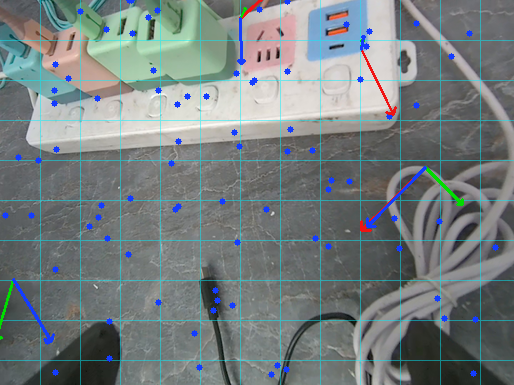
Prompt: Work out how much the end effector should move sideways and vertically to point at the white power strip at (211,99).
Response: Left 3.4 centimetres; up 3.4 centimetres.

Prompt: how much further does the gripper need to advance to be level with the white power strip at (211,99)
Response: 13.0 centimetres.

